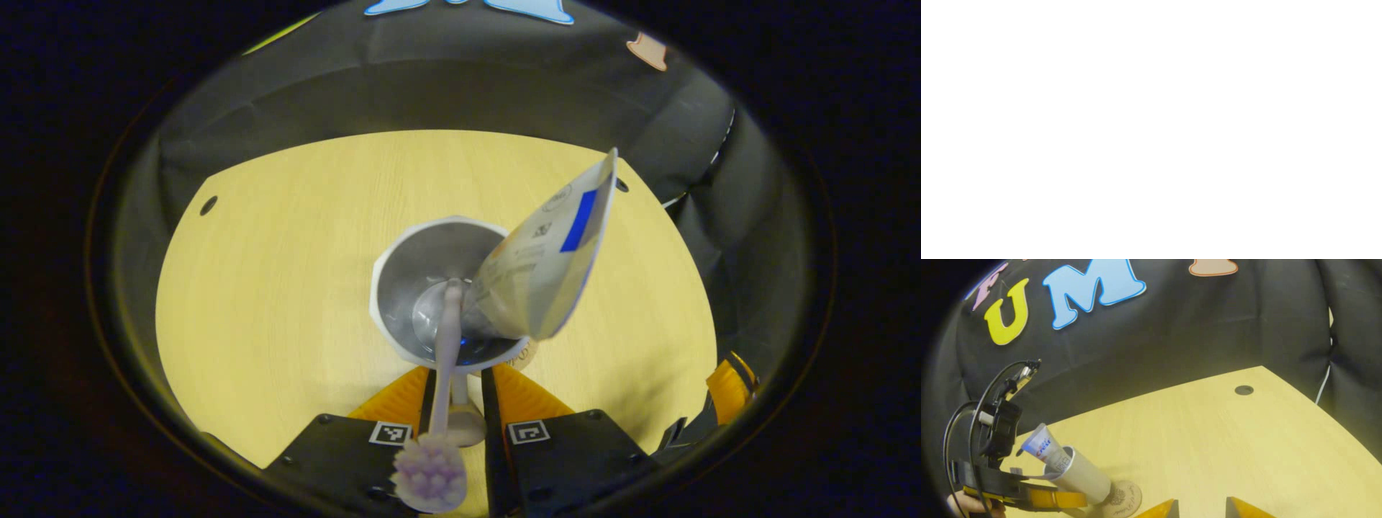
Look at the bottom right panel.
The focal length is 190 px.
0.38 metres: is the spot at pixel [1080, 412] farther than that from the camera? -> Yes
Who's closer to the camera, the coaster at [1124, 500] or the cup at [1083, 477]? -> The cup
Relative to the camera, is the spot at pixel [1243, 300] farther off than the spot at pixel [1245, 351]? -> No
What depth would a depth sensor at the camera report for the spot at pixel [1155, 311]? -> 0.520 metres
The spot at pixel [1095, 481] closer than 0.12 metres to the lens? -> No
